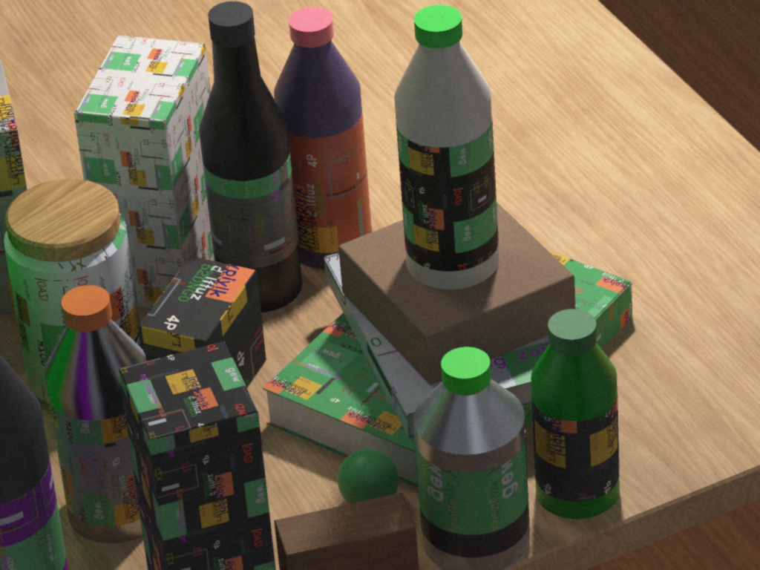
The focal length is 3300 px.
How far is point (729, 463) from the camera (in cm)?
215.2
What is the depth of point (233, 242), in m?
2.27
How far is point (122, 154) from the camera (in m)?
2.23
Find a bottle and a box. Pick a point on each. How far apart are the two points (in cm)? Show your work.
Bottle: pixel (446, 158), depth ≈ 209.6 cm
Box: pixel (457, 313), depth ≈ 214.2 cm
Gap in the image plane ≈ 9.9 cm
Depth gap = 214.2 - 209.6 = 4.6 cm
Distance = √(gap in the image plane² + depth gap²) = √(9.9² + 4.6²) = 10.9 cm
